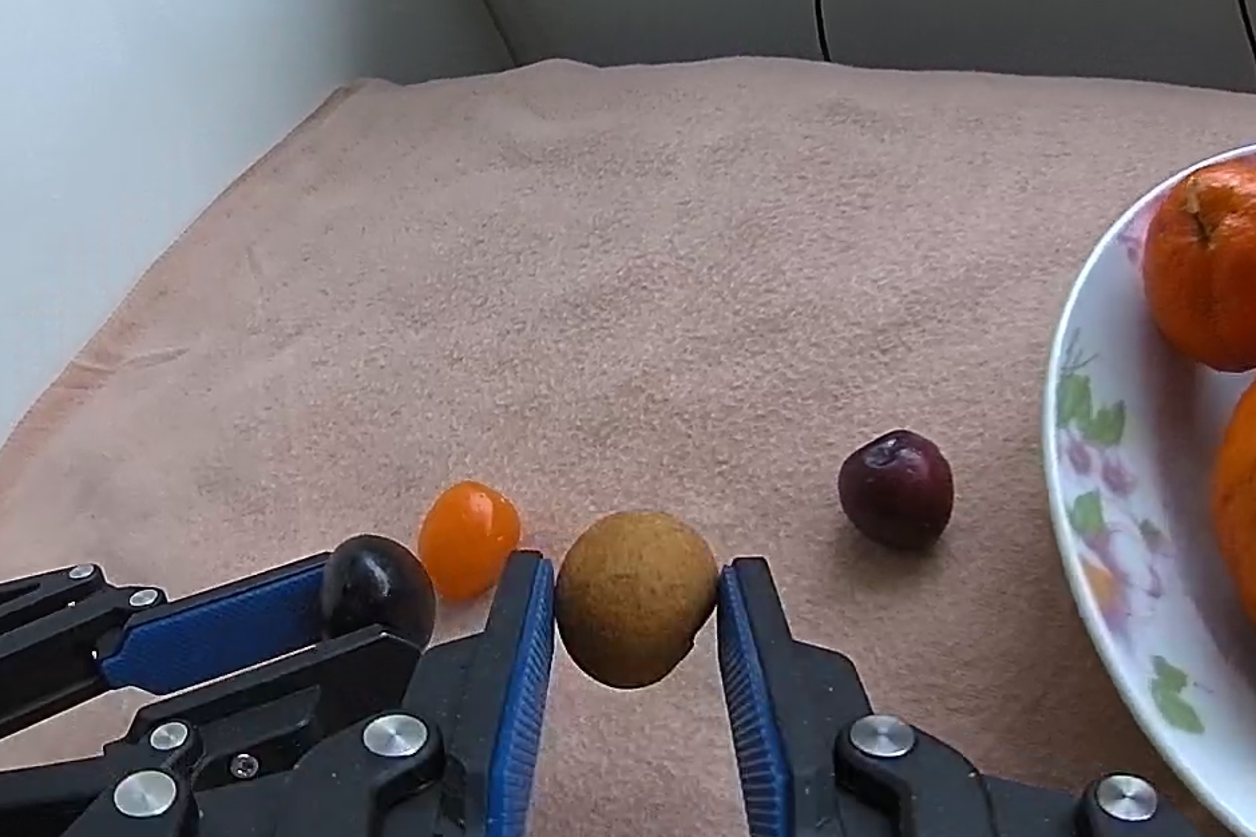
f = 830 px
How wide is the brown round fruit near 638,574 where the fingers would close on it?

~0.022 meters

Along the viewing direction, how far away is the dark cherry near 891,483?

~0.160 meters

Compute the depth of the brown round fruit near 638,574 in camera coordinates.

~0.116 meters

